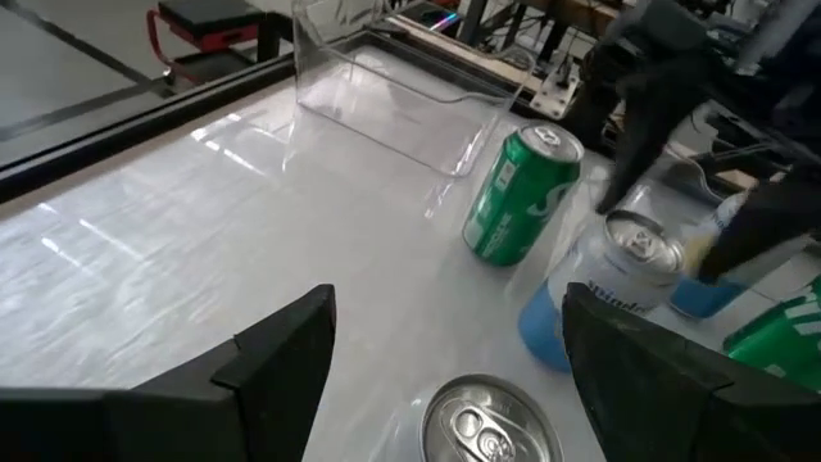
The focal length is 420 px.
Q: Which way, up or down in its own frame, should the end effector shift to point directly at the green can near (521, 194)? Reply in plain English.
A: To aim directly at the green can near (521, 194), the end effector must shift, in its own frame, down.
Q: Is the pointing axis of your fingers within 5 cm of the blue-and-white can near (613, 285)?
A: No.
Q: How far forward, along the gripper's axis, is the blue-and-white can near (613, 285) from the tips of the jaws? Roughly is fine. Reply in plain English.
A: The blue-and-white can near (613, 285) lies ahead of the gripper tips, along the gripper axis, by 13 cm.
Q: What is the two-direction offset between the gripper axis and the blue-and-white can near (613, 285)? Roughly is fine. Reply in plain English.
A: To line the gripper up with the blue-and-white can near (613, 285) in its own frame, it should move 11 cm to the right and 6 cm down.
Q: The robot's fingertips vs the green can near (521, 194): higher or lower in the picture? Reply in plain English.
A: The robot's fingertips are lower in the picture.
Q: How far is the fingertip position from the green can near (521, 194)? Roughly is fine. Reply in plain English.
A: The green can near (521, 194) is located 24 cm from the end effector's fingertips.
